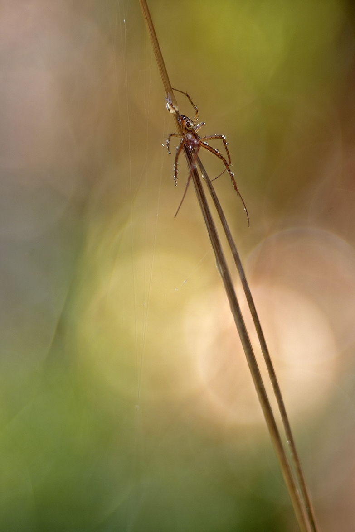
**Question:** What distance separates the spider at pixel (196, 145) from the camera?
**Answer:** The distance between the lens and the spider at pixel (196, 145) is 3.9 cm.

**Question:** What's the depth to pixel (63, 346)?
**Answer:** The estimated depth of pixel (63, 346) from the camera is 5.6 cm.

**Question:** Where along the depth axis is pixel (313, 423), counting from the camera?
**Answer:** Pixel (313, 423) appears at a camera distance of 5.8 cm.

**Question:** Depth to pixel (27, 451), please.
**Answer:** In this image, the depth of pixel (27, 451) is roughly 5.0 cm.

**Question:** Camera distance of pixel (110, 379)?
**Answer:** Pixel (110, 379) lies at roughly 5.8 cm from the camera.

